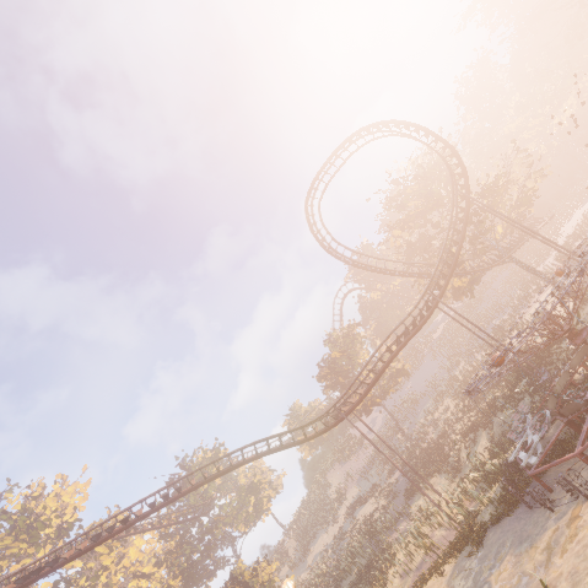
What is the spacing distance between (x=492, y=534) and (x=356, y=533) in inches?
1114

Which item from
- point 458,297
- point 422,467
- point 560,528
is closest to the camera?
point 560,528

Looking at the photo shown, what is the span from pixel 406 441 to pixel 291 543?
2808 cm

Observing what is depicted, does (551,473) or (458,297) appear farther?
(458,297)

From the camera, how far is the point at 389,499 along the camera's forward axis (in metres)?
40.8

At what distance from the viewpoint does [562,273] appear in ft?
64.0

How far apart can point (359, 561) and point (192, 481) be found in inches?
642

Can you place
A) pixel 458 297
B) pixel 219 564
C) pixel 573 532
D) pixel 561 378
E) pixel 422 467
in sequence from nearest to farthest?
pixel 573 532, pixel 561 378, pixel 422 467, pixel 458 297, pixel 219 564

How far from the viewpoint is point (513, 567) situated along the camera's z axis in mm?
13386

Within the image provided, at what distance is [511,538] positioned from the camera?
1524 centimetres

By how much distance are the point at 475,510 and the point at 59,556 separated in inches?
959

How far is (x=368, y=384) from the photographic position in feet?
90.6

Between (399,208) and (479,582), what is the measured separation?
31.6m

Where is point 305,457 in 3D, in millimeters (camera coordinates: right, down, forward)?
(2181, 27670, 69801)

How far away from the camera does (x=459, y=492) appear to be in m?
25.3

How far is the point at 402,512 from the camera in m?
34.5

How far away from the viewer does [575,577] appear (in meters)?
9.87

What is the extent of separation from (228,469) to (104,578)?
34.4 meters

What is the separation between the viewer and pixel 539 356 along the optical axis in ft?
92.2

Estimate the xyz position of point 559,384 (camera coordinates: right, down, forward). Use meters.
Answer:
(12.80, 4.27, 18.82)

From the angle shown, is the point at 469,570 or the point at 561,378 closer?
the point at 469,570

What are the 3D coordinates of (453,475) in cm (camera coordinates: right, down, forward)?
(1274, 1419, 3181)

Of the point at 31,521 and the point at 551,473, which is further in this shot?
the point at 31,521
